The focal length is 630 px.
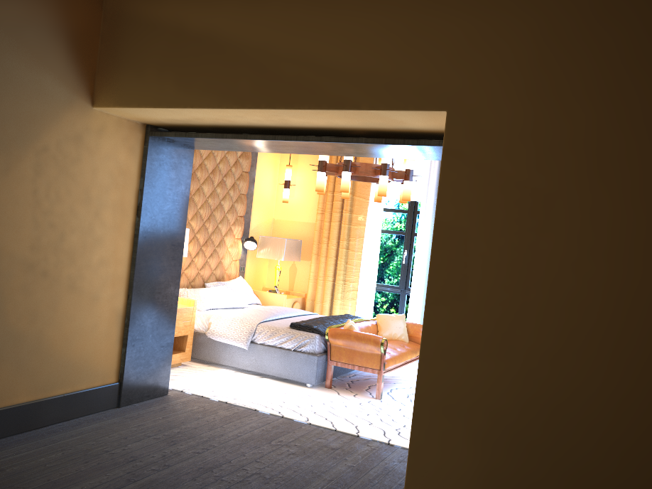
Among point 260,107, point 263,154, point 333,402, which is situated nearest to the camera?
point 260,107

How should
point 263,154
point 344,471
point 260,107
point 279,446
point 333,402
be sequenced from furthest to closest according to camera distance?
point 263,154 → point 333,402 → point 279,446 → point 344,471 → point 260,107

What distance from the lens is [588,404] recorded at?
2963 mm

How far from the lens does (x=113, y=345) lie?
4.75 m

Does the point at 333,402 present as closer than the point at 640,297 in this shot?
No

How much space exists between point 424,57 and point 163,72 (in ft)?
5.74

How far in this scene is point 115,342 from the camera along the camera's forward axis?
4.77 metres

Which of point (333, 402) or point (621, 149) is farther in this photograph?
point (333, 402)

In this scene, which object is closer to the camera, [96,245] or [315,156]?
[96,245]

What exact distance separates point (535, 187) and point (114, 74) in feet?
9.38

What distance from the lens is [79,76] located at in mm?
4202

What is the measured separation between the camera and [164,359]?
5.27 m

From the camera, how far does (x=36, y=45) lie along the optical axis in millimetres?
3869

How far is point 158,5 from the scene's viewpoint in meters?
4.13

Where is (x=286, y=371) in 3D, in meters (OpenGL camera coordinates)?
(-0.39, -1.26, -6.24)

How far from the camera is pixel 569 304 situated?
9.89 feet

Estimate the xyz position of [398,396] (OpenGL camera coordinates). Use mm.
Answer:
(713, -1501, -6244)

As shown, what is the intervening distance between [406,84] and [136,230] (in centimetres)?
249

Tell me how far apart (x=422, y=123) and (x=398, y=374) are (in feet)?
14.1

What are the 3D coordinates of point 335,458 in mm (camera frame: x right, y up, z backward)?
(65, -1452, -4267)

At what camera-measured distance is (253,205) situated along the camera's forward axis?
28.5 ft

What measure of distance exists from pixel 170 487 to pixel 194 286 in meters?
4.15

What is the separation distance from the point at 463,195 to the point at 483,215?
14 cm
